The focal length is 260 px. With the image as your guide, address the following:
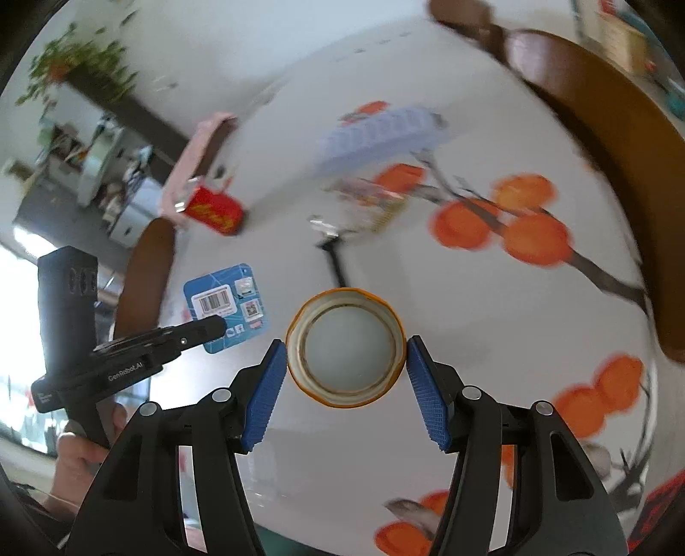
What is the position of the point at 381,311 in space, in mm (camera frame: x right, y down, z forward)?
(16, 15, 125)

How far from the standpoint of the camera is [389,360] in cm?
11.8

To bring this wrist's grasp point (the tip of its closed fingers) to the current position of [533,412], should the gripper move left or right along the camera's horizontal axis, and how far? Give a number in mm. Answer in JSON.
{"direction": "right", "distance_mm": 55}

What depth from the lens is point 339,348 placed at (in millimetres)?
124

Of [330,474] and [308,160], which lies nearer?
[330,474]

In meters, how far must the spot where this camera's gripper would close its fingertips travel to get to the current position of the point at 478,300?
0.122

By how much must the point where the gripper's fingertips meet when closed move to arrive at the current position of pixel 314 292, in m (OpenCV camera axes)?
(-0.037, -0.023, 0.148)

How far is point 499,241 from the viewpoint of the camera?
0.198m

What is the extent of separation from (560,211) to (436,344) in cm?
17.0

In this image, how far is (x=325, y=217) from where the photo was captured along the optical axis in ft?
1.032

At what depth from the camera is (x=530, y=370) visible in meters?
0.150

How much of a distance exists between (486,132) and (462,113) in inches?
2.19

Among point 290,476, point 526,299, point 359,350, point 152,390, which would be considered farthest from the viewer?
point 152,390

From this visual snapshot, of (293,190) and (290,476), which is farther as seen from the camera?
(293,190)

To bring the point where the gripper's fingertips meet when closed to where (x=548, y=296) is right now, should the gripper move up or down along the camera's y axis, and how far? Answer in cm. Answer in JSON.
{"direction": "up", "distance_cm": 2.4}

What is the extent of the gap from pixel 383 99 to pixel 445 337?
1.289 ft

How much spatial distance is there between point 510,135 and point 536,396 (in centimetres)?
27.1

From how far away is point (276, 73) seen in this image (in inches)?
32.03

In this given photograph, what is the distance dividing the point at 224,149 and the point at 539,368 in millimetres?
892

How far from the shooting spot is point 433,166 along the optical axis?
0.864 ft

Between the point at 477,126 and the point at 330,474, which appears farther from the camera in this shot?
the point at 477,126

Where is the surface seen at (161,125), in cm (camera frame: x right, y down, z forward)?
(-95.5, -79.3, 91.1)

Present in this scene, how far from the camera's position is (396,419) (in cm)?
18.7

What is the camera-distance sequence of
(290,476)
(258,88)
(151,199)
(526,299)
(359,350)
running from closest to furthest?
(359,350), (526,299), (290,476), (258,88), (151,199)

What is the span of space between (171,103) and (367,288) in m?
1.393

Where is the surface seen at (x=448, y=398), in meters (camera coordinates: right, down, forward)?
(0.032, 0.037, 0.072)

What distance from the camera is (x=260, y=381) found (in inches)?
3.20
